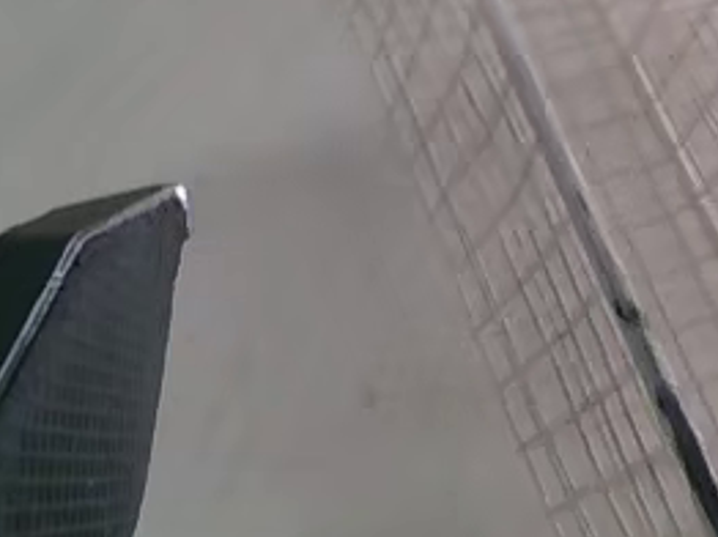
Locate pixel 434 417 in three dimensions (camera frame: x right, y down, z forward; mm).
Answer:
(17, 33, 243)

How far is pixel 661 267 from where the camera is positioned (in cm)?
26.0

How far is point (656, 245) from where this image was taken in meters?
0.26

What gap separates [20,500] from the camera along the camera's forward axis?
0.07 m

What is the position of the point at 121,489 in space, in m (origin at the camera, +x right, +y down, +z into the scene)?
(-0.018, 0.017, 0.088)

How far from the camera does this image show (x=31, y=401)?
0.07 m

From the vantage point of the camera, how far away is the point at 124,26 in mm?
269

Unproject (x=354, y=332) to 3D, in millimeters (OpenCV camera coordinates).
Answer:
(0, 14, 248)

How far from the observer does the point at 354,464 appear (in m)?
0.24

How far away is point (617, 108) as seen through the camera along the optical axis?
27.3 cm

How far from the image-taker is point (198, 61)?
0.27 meters

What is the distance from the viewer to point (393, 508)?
236 mm
